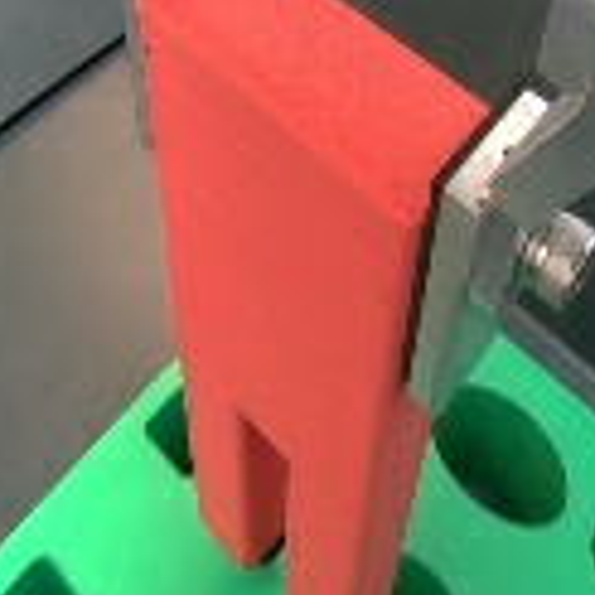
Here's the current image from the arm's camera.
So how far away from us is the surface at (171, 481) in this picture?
About 10.8 in.
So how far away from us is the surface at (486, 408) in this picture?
About 11.9 in.
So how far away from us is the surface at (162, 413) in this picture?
About 11.5 in.
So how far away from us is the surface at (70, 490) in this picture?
About 10.6 in.
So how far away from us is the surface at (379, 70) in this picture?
About 4.7 in.
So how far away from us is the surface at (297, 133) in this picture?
About 4.6 in.
